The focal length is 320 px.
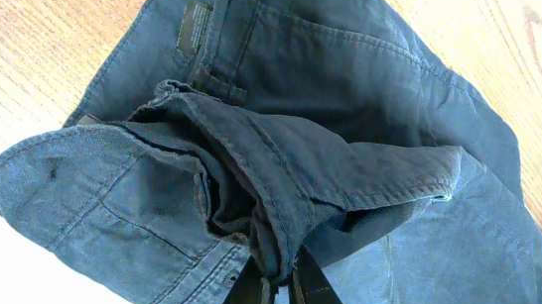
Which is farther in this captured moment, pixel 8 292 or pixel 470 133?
pixel 470 133

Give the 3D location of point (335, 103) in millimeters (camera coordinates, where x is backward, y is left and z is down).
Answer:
(-249, -50, -38)

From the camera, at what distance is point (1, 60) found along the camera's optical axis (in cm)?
17.5

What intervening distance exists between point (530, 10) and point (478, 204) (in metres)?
0.23

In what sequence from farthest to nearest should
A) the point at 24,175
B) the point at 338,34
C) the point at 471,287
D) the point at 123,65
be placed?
the point at 471,287
the point at 338,34
the point at 123,65
the point at 24,175

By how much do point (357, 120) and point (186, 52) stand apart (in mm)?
139

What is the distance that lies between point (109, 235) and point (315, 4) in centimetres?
21.0

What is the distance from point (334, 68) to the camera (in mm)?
246

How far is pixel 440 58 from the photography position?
11.53 inches

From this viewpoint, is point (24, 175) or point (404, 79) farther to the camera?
point (404, 79)

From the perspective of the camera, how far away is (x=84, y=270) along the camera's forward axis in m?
0.19

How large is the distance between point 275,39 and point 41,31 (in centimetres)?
14.2

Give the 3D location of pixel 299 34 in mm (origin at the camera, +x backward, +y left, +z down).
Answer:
(-238, -21, -88)

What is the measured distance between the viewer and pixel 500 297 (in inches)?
12.42

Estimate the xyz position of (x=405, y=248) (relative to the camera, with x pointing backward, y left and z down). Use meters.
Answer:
(-0.272, -0.115, 0.082)

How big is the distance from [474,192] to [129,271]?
28.7 cm

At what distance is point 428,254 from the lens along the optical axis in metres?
0.28

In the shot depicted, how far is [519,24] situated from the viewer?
1.096 ft

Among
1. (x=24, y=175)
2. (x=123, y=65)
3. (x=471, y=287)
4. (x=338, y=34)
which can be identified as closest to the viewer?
(x=24, y=175)

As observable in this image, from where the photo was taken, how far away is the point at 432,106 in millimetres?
285

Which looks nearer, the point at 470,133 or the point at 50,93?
the point at 50,93

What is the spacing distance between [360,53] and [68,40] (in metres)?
0.20

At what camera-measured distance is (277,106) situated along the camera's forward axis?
0.771 feet
